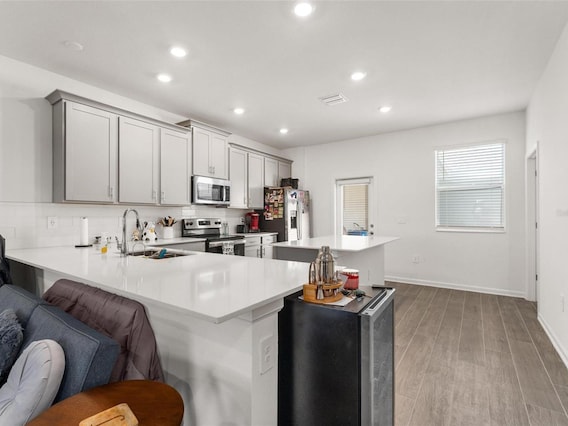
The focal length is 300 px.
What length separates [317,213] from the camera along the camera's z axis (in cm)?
637

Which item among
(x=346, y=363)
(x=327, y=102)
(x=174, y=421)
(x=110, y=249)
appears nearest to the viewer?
(x=174, y=421)

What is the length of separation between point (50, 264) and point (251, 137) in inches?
170

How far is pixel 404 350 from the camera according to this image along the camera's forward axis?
8.88 feet

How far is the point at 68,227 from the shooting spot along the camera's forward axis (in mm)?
3171

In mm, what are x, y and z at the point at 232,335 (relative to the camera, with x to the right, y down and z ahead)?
(-201, 473, 1144)

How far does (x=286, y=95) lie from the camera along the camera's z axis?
3.76 m

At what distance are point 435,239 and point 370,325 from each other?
14.8ft

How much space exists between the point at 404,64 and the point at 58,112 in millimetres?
3494

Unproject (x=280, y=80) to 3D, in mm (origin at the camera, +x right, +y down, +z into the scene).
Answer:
(-45, -1484, 3337)

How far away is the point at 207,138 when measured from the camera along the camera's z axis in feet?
14.7

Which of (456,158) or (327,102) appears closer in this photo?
(327,102)

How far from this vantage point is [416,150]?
17.4 ft

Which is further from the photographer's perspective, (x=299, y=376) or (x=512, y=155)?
(x=512, y=155)

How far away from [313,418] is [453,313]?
10.5 ft

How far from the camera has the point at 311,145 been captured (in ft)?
21.1

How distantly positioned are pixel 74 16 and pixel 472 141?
5297mm

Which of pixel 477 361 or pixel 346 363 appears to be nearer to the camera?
pixel 346 363

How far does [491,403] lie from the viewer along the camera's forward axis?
1.98 metres

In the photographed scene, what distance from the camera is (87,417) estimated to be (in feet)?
2.90

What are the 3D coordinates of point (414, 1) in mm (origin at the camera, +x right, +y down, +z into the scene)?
(919, -1498, 2150)

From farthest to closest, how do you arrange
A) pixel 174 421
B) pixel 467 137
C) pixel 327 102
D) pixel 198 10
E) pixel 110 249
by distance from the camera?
pixel 467 137 > pixel 327 102 > pixel 110 249 > pixel 198 10 > pixel 174 421

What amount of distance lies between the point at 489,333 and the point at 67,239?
4.53 m
